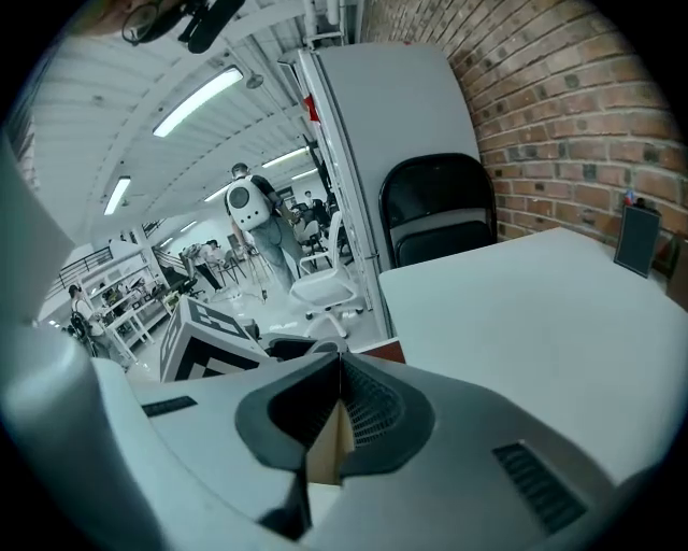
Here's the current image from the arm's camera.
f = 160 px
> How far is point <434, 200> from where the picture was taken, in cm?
Its depth is about 46.2 centimeters.
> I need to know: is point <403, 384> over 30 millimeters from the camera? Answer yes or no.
yes
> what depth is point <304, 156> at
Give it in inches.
139.3 inches, roughly.
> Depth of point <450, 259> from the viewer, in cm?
Roughly 30.7 centimeters.
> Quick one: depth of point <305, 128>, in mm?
It's 2793 millimeters away.
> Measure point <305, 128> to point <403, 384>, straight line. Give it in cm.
They're about 428.5 centimeters apart.
